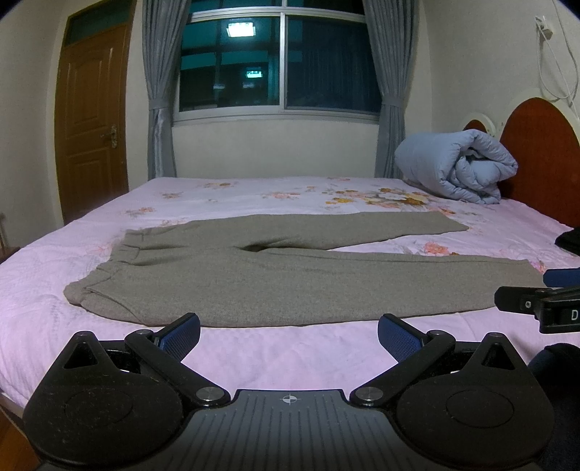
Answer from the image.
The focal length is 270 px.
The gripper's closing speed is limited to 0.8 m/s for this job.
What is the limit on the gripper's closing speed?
0.8 m/s

Which one is closer up, the rolled blue duvet at column 457, row 167 or the pink floral bed sheet at column 290, row 355?
The pink floral bed sheet

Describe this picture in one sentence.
A black robot gripper is over a bed with a pale pink floral sheet, where a grey-green garment lies spread out, with a bundled blue duvet, a curtained window and a wooden door behind.

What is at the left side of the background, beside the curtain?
A brown wooden door

What is the true 3D distance from the rolled blue duvet at column 457, row 167 to the pink floral bed sheet at column 290, row 355?
113.1 cm

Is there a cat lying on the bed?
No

